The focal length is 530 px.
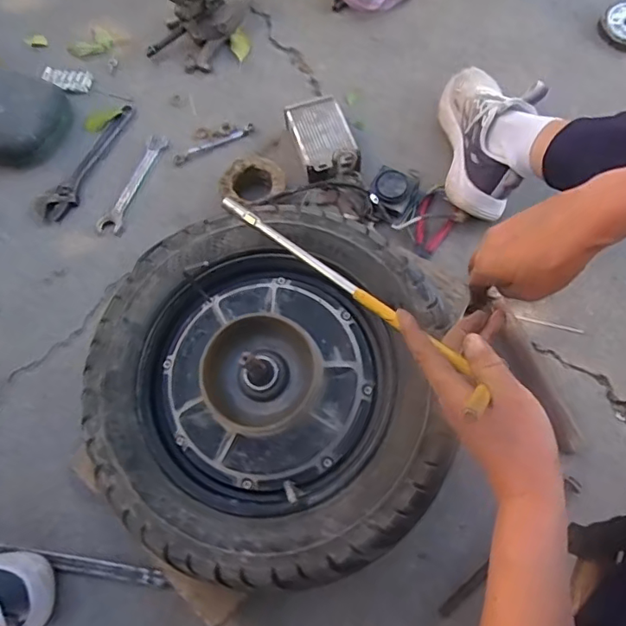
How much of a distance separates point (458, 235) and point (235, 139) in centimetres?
38.2

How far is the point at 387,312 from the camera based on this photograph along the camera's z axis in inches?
16.91

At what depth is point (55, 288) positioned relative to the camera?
0.790m

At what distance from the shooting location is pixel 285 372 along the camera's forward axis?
53.7 cm

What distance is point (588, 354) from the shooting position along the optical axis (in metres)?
0.706

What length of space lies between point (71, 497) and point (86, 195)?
450mm

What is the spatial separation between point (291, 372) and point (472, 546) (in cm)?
32.2

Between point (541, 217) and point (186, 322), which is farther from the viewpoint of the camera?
point (186, 322)

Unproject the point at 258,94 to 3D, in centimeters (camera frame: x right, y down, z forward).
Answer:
(-9.0, -36.5, 89.0)

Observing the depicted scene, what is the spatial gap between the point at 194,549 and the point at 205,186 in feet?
1.766

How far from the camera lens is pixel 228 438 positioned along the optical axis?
1.743ft

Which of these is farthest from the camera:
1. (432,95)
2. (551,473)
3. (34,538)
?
(432,95)

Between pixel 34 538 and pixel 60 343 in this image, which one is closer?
pixel 34 538

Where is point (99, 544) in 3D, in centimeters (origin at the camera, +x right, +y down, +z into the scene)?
(-26.5, 28.8, 66.1)

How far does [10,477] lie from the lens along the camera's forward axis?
69.8cm

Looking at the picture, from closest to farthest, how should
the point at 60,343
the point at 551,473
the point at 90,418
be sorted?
the point at 551,473
the point at 90,418
the point at 60,343

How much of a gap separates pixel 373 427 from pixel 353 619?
23.9 cm

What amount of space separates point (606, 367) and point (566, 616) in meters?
0.454

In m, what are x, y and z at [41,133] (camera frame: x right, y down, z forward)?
(-0.429, -0.283, 0.838)

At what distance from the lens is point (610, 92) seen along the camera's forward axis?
0.871m

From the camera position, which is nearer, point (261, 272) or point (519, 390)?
point (519, 390)

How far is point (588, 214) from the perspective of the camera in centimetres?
36.5

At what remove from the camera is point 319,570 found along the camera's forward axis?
1.578 ft
